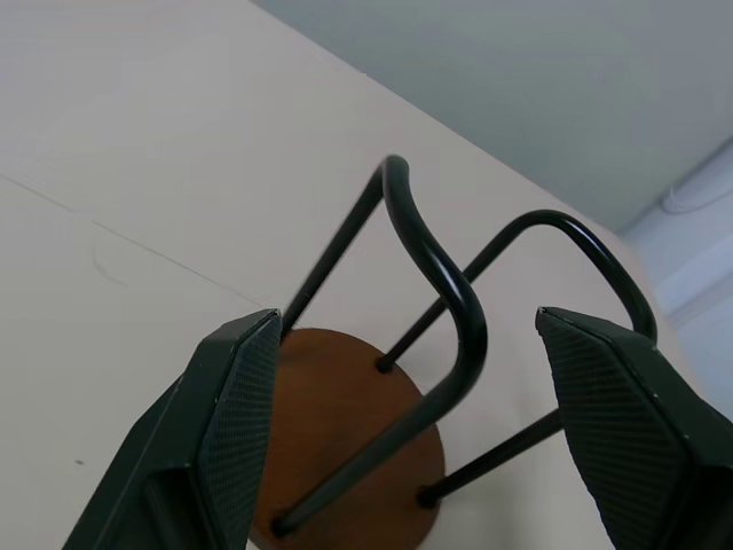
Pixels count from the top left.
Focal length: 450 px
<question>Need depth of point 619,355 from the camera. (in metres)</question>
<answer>0.073 m</answer>
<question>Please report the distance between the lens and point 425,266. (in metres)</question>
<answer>0.096 m</answer>
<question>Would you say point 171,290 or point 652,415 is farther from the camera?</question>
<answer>Point 171,290</answer>
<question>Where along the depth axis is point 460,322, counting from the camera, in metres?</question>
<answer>0.094 m</answer>
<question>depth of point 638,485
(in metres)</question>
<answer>0.067 m</answer>
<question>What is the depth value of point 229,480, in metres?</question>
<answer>0.068 m</answer>
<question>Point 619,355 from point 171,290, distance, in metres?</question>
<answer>0.196 m</answer>
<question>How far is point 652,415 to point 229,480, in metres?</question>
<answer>0.062 m</answer>
